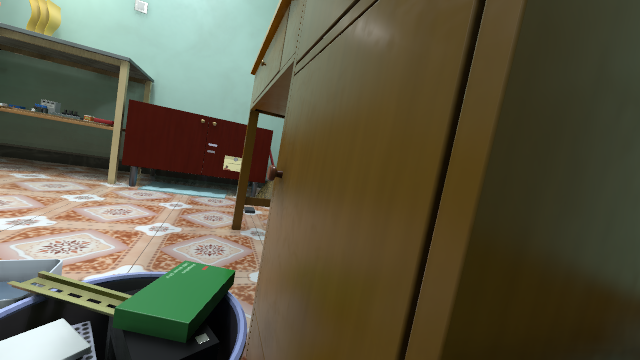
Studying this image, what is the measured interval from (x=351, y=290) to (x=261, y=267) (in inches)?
12.53

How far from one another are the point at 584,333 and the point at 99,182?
210.5 cm

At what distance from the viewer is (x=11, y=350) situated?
0.746 feet

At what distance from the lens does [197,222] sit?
1.149 m

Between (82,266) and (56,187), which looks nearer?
(82,266)

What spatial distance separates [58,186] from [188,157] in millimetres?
650

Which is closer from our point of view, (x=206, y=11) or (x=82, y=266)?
(x=82, y=266)

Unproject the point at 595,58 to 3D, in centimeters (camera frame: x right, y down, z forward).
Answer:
(13.2, -5.8, 11.6)

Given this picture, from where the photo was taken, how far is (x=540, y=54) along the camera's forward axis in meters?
0.101

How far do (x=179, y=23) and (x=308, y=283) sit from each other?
2.600 metres

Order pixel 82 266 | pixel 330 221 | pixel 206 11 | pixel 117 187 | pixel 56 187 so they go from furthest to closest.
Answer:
pixel 206 11 → pixel 117 187 → pixel 56 187 → pixel 82 266 → pixel 330 221

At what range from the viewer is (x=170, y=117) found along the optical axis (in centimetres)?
160.3

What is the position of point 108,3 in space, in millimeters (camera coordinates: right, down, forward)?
(-1634, -1364, 1878)

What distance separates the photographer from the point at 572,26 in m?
0.106

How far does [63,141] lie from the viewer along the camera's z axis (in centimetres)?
189.6

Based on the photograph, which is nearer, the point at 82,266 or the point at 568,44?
the point at 568,44

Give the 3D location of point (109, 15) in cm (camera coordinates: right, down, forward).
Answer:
(-163.7, -127.9, 189.0)

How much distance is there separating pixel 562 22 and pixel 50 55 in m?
2.721

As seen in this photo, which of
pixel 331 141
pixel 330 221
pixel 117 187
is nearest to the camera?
pixel 330 221

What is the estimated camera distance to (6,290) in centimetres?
34.9

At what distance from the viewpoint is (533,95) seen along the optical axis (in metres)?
0.103

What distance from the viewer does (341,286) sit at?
184 millimetres

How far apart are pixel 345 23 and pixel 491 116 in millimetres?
204
